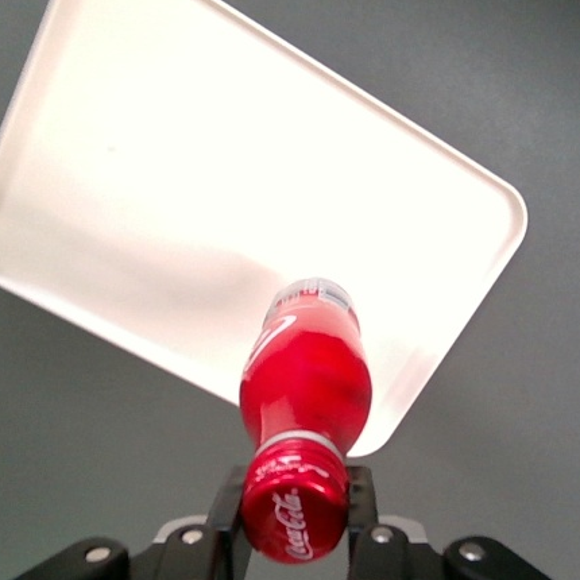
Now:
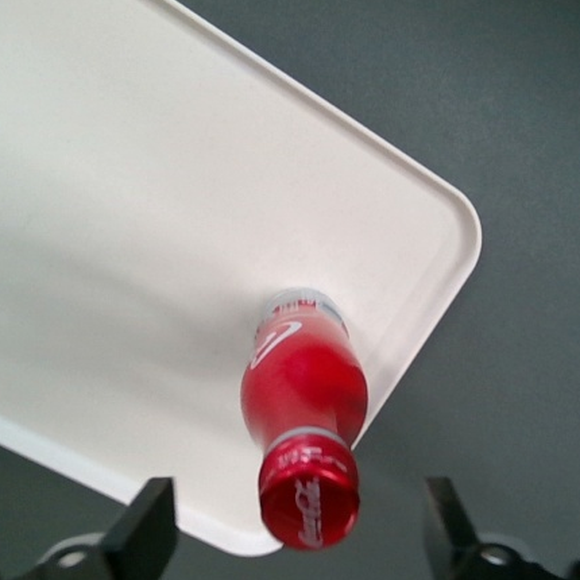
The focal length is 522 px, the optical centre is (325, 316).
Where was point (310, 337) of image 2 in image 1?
moved
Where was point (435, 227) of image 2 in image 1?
[490, 215]
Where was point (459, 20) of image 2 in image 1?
[510, 63]
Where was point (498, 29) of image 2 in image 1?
[539, 67]
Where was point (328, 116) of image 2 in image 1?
[413, 137]
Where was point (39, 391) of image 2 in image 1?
[205, 339]
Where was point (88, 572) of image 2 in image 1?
on the gripper
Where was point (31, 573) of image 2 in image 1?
on the gripper
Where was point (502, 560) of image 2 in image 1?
on the gripper
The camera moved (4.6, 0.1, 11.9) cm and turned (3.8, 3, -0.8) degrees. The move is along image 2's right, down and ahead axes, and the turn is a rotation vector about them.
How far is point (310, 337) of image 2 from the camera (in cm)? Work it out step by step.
In image 1: it moved, so can't triangulate
Estimated depth ≈ 21.9 cm
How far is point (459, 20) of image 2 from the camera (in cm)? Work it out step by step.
In image 1: (510, 63)
Lens distortion: small
Corrected for the turn = (510, 63) rotated by (-3.8, -3, 0.8) degrees = (478, 111)
Shift in y = 111 - 20 = 91 px
Pixels from centre = 111 - 316 = -205 px
Depth = (focal length × move down - pixels from centre × move ahead) / shift = (522 × 0.1 - (-205) × 11.9) / 91 = (52.2 - (-2439.5)) / 91 = 2491.7 / 91 = 27.4 cm
